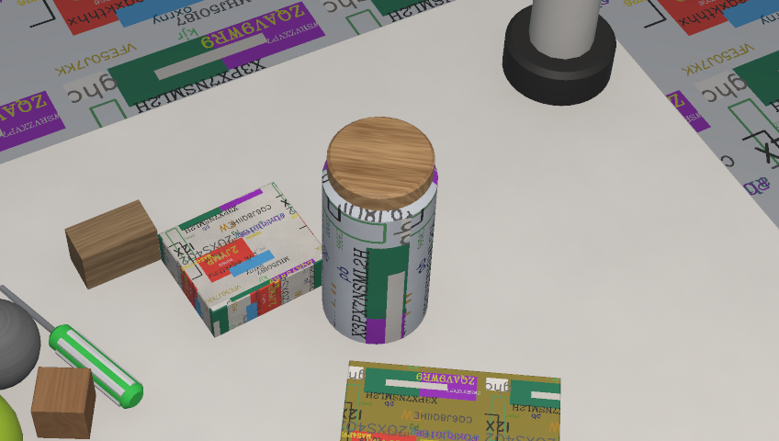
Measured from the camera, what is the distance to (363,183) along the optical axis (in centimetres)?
95.1

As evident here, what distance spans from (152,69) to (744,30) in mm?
838

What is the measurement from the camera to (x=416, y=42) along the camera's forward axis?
123.4cm

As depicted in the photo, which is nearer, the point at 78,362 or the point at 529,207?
the point at 78,362

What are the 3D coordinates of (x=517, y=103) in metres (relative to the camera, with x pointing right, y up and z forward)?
(0.093, 0.085, 1.199)

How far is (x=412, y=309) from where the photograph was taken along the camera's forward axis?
1.043m

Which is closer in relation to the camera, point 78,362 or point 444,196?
point 78,362

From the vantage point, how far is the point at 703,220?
113.6cm

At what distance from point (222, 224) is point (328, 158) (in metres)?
0.148

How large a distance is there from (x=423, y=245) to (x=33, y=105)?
134.1 centimetres

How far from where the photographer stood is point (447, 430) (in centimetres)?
94.3

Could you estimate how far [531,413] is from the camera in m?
0.952

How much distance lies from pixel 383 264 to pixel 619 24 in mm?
1442

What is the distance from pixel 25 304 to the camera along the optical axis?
1.061 meters

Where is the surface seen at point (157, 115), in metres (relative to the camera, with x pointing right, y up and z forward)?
(-0.165, 0.075, 1.181)

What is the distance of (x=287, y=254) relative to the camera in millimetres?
1072

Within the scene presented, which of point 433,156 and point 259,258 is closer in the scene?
point 433,156
